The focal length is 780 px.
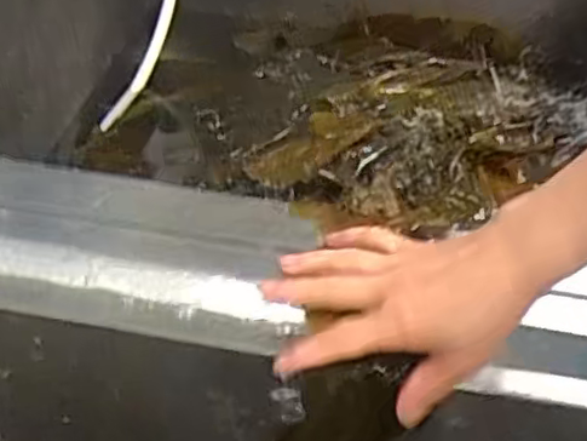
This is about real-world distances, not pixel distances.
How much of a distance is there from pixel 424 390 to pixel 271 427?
122 millimetres

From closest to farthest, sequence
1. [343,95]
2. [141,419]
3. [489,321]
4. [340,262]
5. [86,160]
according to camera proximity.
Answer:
[489,321], [340,262], [141,419], [86,160], [343,95]

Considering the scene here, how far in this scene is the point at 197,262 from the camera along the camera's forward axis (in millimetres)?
514

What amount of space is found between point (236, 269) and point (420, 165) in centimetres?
63.1

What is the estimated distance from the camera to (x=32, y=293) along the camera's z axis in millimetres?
496

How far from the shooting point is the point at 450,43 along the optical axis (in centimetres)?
133.6

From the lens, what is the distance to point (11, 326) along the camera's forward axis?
1.649ft

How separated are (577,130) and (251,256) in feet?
2.649

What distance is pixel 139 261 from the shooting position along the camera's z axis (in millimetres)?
511

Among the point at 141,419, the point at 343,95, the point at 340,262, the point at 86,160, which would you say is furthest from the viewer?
the point at 343,95

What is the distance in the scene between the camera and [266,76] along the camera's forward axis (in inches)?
49.60

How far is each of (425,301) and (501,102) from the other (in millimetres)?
851

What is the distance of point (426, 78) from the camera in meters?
1.273

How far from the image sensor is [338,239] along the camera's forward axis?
20.26 inches

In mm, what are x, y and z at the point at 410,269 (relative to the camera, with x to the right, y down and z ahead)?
(69, 29, 464)

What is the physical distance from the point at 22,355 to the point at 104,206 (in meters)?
0.116

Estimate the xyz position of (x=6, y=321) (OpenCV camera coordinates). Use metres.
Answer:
(-0.187, 0.066, 0.500)

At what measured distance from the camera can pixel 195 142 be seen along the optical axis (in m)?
1.079

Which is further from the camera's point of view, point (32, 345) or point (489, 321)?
point (32, 345)

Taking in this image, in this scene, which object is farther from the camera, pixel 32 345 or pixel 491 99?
pixel 491 99

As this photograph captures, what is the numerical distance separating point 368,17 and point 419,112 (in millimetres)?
241

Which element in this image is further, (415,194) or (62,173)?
(415,194)

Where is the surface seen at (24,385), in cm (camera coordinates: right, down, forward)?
(-19.2, 11.8, 55.0)
